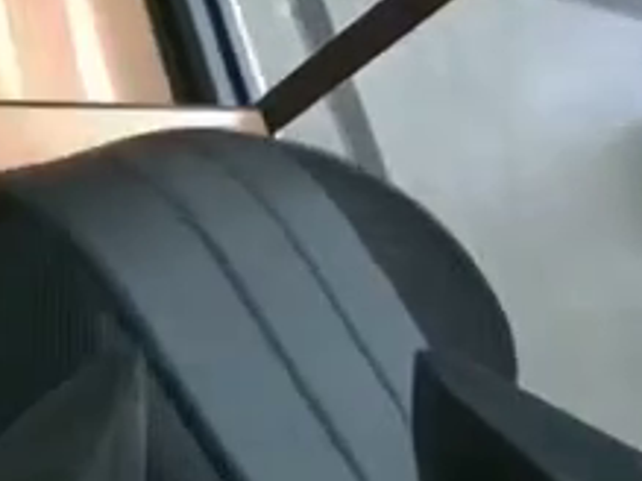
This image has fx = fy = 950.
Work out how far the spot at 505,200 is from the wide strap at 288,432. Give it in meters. 1.92
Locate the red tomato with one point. can't see any red tomato
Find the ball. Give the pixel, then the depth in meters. ball not found
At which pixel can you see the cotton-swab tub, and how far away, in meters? not visible
